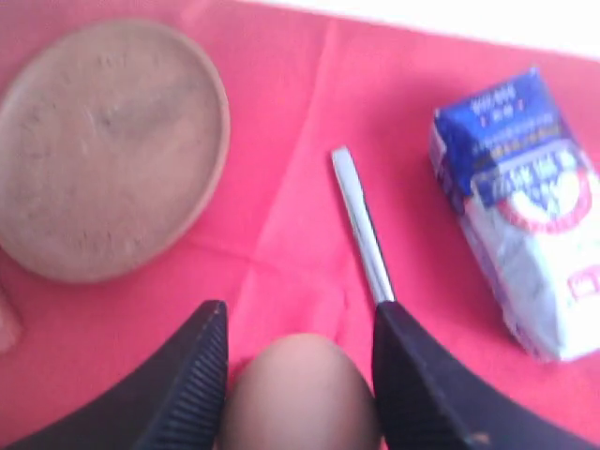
Question: I need to know: is the surface at [327, 423] over 160 millimetres from the camera? Return a boolean.
Answer: False

Question: Say whether the surface at [237, 277] is located less than 100 millimetres from the camera that shot this. Return a boolean.
Answer: False

Question: For this image, determine the depth of the surface at [398, 19]. Measure in millimetres. No need to be exact. Say it as you would aloud.
Answer: Two hundred sixty millimetres

Question: Could you estimate how far the surface at [195, 212] is from the camera? Measure in millimetres. No need to be exact. Say it as you would aloud.
Answer: Two hundred forty-one millimetres

Question: Give the depth of the surface at [137, 239] relative to the camera. Measure in millimetres. No need to be exact. Say it as you would aloud.
Answer: Two hundred forty-four millimetres

Question: Looking at this photo, what's the depth of the surface at [201, 148]? Measure in millimetres. No need to be exact. Say it as you would aloud.
Answer: Two hundred forty-nine millimetres

